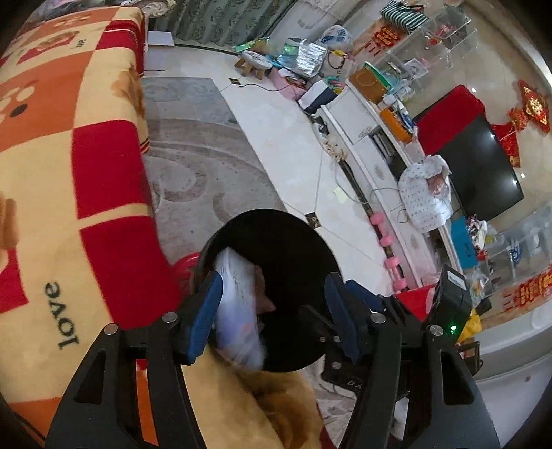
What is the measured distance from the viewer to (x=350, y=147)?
4.661 feet

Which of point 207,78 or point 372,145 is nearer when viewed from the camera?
point 207,78

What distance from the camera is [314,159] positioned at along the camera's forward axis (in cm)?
132.3

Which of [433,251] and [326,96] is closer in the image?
[433,251]

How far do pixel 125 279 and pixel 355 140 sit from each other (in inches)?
62.85

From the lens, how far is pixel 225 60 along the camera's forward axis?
4.443ft

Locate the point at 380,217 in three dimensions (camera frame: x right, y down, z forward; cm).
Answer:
(75.1, -6.2, 135.6)

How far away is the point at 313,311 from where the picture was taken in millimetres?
180

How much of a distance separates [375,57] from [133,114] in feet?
6.508

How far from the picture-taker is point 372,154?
1.332m

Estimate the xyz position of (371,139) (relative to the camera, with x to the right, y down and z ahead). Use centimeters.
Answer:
(70.3, -62.0, 131.5)

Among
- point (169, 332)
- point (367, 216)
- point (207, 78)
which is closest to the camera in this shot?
point (169, 332)

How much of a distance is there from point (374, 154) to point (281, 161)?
71.4 centimetres

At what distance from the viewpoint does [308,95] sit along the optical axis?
1.521 metres

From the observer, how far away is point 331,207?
1.196m

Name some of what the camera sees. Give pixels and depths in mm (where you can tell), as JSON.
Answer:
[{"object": "black bin", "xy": [310, 241], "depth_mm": 304}, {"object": "grey rug", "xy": [193, 165], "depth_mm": 800}, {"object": "white box", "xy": [238, 304]}]

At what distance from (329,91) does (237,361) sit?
1781 millimetres

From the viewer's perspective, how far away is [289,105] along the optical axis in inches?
58.46
